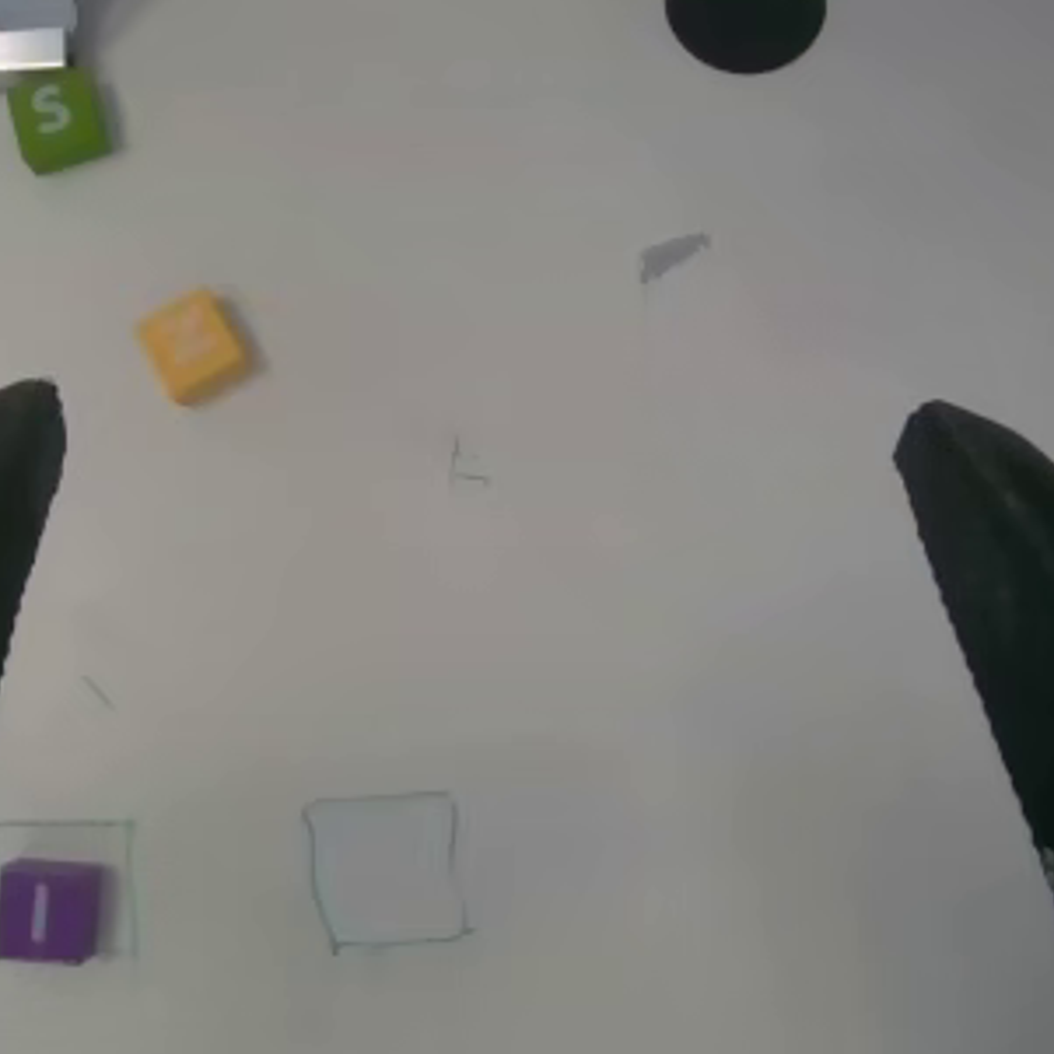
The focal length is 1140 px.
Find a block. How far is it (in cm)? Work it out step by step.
Location: (61, 131)
Edge pixels: (47, 72), (68, 165)
Size in the image = sqrt((68 - 47)**2 + (165 - 72)**2) = 95 px
Real size ~ 3.4 cm
Depth = focal length * real size / size in the image = 1140 * 3.4 / 95 = 40.8 cm
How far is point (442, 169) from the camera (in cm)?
41.4
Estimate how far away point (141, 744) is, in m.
0.387
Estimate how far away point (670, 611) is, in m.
0.385
